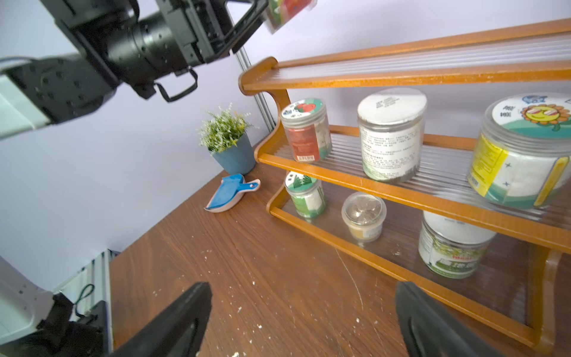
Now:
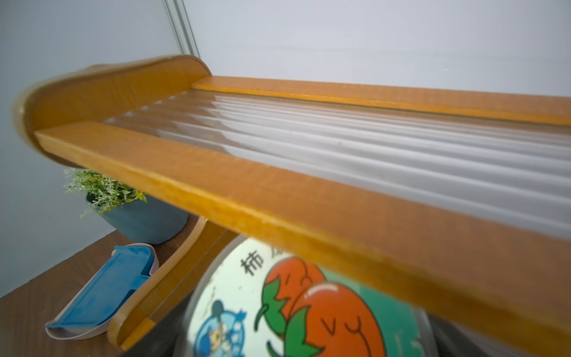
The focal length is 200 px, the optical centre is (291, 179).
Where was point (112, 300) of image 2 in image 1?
[229, 195]
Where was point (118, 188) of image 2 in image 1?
[222, 142]
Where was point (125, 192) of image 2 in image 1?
[227, 141]
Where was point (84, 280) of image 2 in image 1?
[212, 195]
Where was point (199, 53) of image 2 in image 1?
[247, 56]
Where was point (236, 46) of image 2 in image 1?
[268, 47]
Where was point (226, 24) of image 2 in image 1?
[261, 35]
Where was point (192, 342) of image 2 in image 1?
moved
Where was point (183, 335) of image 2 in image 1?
on the gripper
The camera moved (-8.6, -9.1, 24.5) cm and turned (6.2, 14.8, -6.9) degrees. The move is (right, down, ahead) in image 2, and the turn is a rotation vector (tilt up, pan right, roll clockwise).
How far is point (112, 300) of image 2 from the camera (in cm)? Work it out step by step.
Match in image 1: (229, 195)
Lens distortion: small, but non-square pixels can throw off triangulation
Estimated depth ≈ 29.8 cm
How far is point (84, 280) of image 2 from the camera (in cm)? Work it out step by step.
Match in image 1: (212, 195)
Lens distortion: small, but non-square pixels can throw off triangulation
Estimated depth ≈ 36.2 cm
